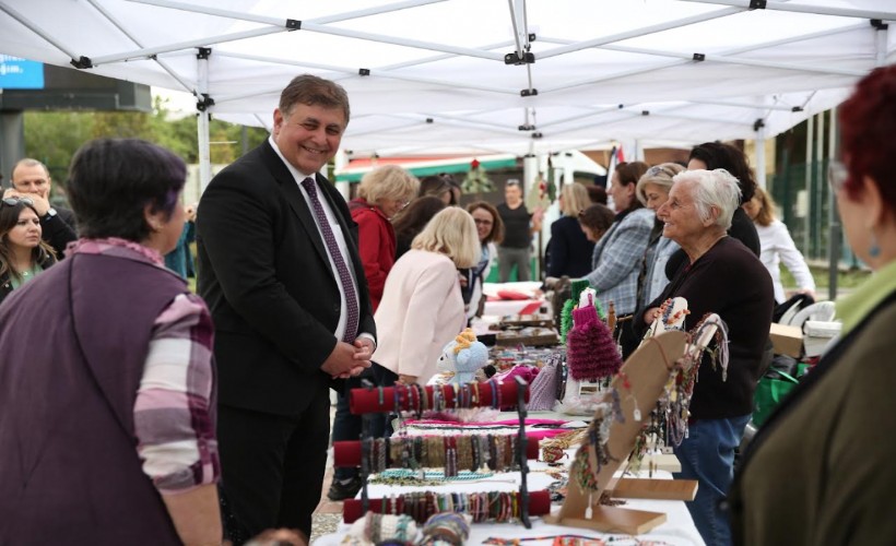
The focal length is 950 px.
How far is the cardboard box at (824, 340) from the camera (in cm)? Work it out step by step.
Endpoints: (803, 334), (840, 334)
Actual span ≈ 18.0 cm
Span in the image = 840 - 803 = 37 px
Depth = focal length · actual span / span in the image = 950 · 18.0 / 37 = 462.2 cm
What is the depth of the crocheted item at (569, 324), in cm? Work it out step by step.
Endpoints: (571, 298), (561, 344)
Actual span ≈ 17.9 cm
Span in the image = √((571 - 561)² + (344 - 298)²) = 47 px
Depth = focal length · actual span / span in the image = 950 · 17.9 / 47 = 361.8 cm
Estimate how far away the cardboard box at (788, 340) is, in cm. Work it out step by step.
Endpoints: (786, 324), (786, 355)
Actual span ≈ 15.0 cm
Span in the image = 355 - 324 = 31 px
Depth = focal length · actual span / span in the image = 950 · 15.0 / 31 = 459.7 cm
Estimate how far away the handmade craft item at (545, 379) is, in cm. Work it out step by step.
Endpoints: (555, 353), (547, 411)
Actual span ≈ 20.5 cm
Span in the image = √((555 - 547)² + (411 - 353)²) = 59 px
Depth = focal length · actual span / span in the image = 950 · 20.5 / 59 = 330.1 cm
